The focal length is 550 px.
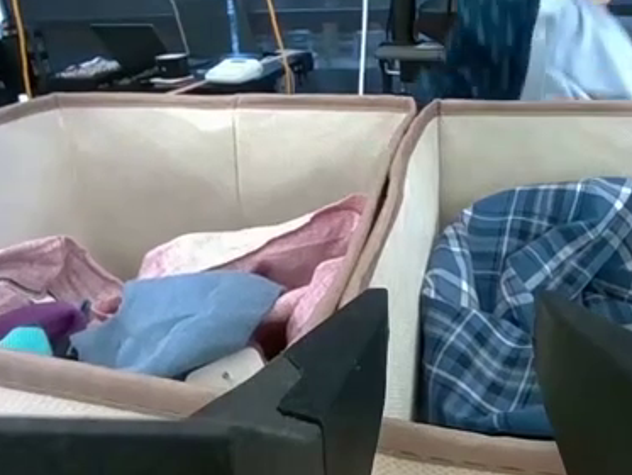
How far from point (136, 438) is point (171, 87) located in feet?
6.557

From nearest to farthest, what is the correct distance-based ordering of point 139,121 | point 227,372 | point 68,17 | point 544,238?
point 227,372 → point 544,238 → point 139,121 → point 68,17

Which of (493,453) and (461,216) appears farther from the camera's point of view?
(461,216)

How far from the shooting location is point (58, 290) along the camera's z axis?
43.0cm

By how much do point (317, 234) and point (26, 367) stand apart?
0.205 meters

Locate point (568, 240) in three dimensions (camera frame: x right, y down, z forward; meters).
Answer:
(0.153, 0.002, 0.315)

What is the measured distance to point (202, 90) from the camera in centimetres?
188.2

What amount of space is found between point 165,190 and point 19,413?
307 millimetres

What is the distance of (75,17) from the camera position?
3.264 metres

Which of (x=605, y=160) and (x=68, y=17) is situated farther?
(x=68, y=17)

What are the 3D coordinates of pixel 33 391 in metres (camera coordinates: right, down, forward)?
(-0.072, 0.040, 0.154)

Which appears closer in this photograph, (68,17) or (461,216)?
(461,216)

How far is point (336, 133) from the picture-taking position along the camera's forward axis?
1.301 feet

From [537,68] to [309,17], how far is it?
113.17 inches

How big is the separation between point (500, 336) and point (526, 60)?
23.3 centimetres

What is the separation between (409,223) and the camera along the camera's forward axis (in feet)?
0.839

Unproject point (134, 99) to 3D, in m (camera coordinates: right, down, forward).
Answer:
(-0.136, -0.106, 0.437)

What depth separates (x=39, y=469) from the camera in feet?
0.127

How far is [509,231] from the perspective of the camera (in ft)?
1.084

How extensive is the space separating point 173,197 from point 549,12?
322 millimetres

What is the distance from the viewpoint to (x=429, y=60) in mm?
944

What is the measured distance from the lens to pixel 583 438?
76mm

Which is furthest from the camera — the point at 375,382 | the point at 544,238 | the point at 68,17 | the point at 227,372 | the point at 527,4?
the point at 68,17
